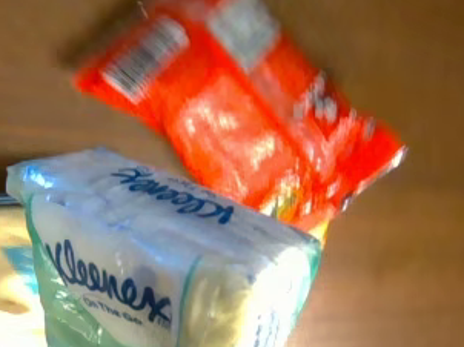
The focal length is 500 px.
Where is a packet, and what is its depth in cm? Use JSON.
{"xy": [206, 71], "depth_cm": 25.4}
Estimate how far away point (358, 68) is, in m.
0.33
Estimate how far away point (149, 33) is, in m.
0.25
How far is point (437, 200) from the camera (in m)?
0.39
